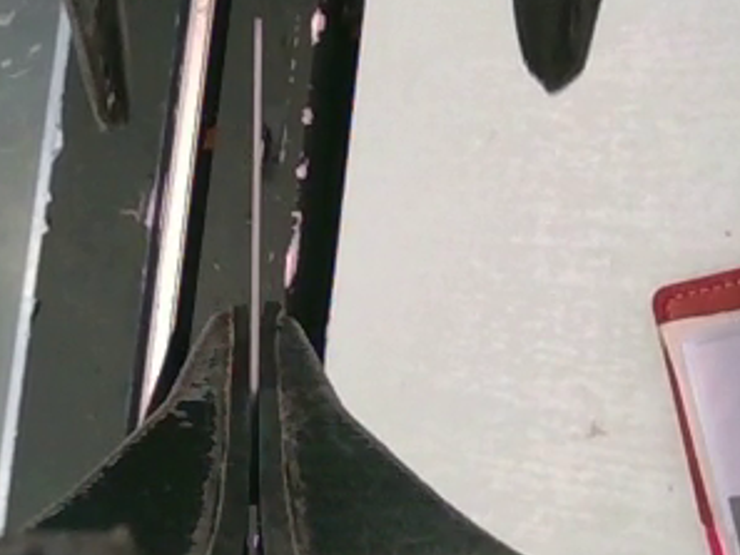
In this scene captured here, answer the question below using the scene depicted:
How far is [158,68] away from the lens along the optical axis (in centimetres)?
38.0

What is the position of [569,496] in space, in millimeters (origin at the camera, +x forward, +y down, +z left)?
(290, 57, -51)

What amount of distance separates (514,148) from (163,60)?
0.14m

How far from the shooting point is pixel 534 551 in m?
0.29

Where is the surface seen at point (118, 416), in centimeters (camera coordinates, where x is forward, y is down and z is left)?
(37.2, 4.9, 8.9)

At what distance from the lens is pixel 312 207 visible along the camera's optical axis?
34.5cm

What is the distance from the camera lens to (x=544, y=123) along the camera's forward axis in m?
0.30

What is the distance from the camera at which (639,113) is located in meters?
0.29

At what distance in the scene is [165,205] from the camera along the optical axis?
373 millimetres

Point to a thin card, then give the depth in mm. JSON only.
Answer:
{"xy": [257, 170], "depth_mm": 355}

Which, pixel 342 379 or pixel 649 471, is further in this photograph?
pixel 342 379

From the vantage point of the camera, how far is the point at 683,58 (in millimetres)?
285

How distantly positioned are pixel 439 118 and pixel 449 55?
1.9 centimetres

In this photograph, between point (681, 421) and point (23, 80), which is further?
point (23, 80)

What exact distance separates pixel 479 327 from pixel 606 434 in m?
0.05

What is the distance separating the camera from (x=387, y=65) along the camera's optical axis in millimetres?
335

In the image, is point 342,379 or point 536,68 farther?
point 342,379

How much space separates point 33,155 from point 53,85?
29 millimetres
